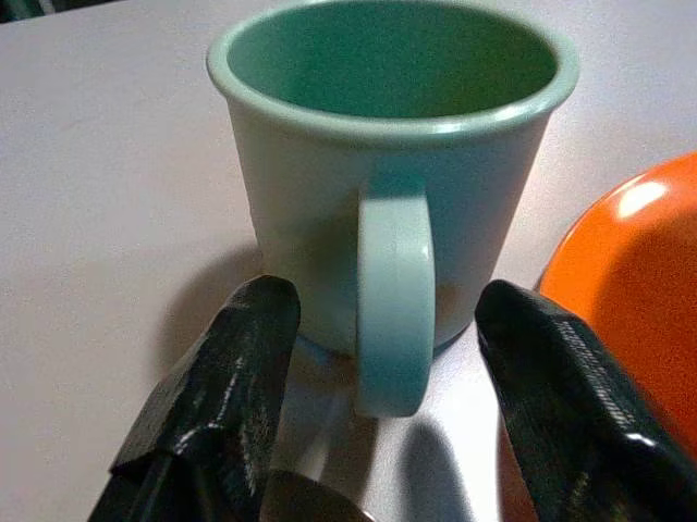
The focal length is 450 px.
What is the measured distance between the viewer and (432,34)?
13.3 cm

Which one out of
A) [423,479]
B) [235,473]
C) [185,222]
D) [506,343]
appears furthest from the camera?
[185,222]

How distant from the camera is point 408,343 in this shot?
0.072 m

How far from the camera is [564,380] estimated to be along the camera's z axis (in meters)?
0.066

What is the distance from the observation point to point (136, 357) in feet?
0.454

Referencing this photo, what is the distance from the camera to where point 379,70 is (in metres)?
0.144

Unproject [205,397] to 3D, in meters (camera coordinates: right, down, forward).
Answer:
(-0.020, 0.019, 0.061)

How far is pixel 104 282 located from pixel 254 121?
10.4cm

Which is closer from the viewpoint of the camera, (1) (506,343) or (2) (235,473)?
(2) (235,473)

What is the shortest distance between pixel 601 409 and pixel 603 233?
12.1 cm

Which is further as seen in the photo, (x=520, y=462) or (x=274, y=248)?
(x=274, y=248)

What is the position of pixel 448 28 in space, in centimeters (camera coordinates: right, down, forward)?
(2.8, -6.8, 13.0)

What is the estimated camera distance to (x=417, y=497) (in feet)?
0.364

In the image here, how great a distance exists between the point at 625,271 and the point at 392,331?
122mm

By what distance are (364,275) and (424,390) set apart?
0.082 feet

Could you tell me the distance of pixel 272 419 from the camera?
7.8cm

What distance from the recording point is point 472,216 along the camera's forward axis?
0.331ft

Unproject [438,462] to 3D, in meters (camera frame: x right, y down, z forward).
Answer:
(0.022, 0.053, 0.116)

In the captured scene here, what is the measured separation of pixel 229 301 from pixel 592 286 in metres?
0.123

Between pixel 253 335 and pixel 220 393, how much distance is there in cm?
1.3

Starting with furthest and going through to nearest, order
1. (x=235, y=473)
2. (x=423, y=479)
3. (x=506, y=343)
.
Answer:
(x=423, y=479) > (x=506, y=343) > (x=235, y=473)

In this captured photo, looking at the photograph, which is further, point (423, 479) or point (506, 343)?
point (423, 479)

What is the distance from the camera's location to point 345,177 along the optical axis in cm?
8.8
